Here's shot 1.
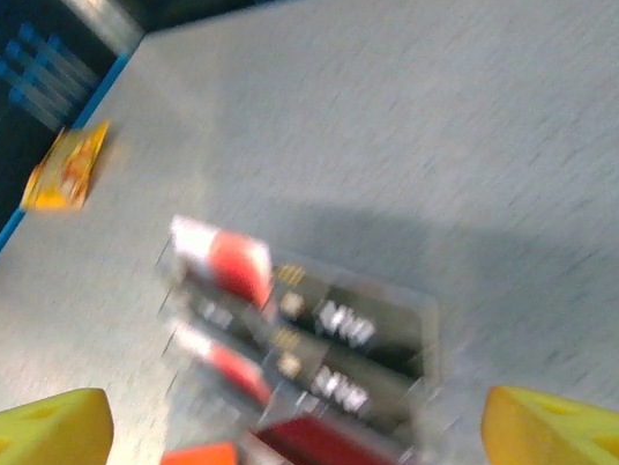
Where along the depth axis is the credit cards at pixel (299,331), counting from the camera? 22.5 cm.
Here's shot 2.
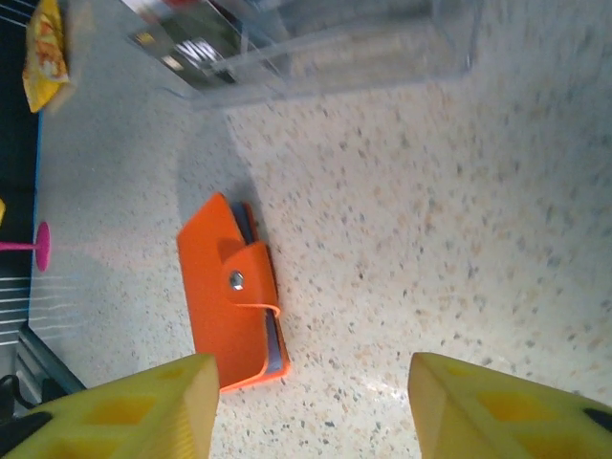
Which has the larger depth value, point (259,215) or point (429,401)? Point (259,215).
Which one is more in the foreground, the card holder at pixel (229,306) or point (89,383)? The card holder at pixel (229,306).
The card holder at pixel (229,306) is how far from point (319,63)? 13.5 cm.
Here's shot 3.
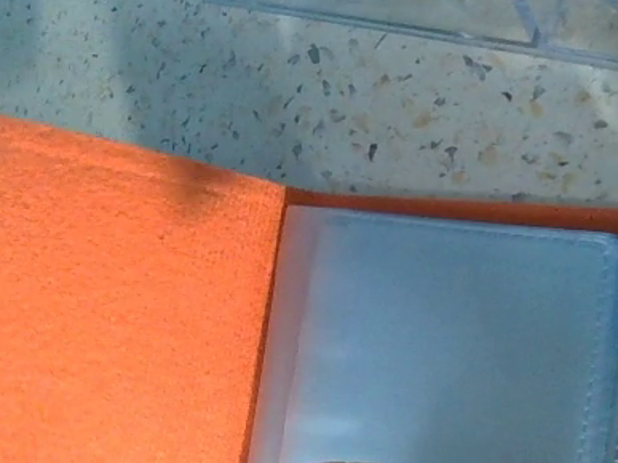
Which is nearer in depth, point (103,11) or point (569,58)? Point (569,58).
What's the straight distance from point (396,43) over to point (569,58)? 3.6 cm.
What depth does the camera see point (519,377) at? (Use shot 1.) 24.7 cm.
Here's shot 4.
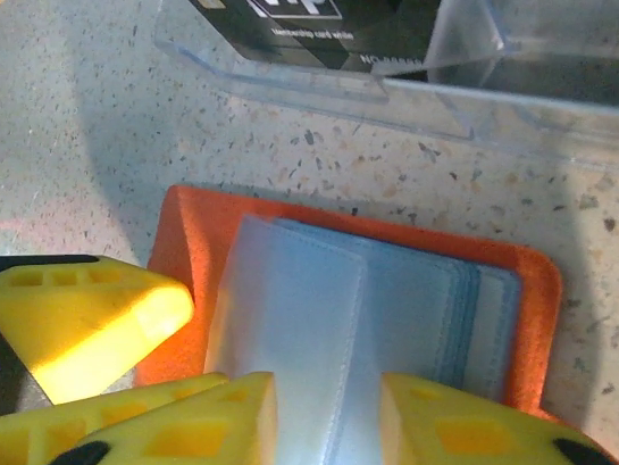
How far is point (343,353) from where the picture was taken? 10.6 cm.
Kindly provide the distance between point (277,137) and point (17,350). 10.6 cm.
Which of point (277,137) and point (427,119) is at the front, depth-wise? Point (427,119).
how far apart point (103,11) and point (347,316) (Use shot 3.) 14.1 cm.
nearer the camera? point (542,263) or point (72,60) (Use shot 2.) Point (542,263).
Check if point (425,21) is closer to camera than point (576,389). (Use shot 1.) Nope.
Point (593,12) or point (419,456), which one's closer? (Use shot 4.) Point (419,456).
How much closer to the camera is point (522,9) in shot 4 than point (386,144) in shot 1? 28.8 cm.
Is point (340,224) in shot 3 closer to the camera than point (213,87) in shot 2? Yep.
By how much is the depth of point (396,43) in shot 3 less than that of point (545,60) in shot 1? 22.0 cm.
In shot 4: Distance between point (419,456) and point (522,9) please 9.2 cm.
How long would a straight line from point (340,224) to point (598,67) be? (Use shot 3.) 5.1 cm.
